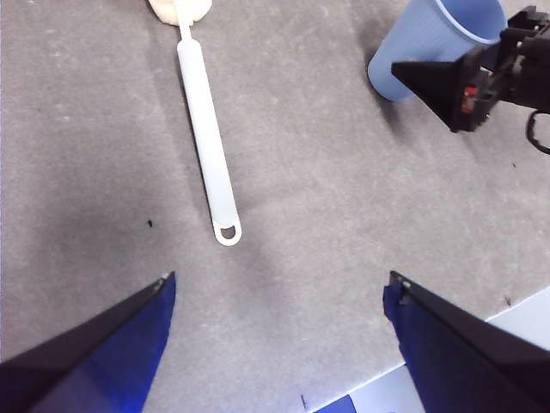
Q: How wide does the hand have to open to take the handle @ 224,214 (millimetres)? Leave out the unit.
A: 17
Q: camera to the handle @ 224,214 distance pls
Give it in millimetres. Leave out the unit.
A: 281
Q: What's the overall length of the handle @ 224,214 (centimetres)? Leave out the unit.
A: 16.8
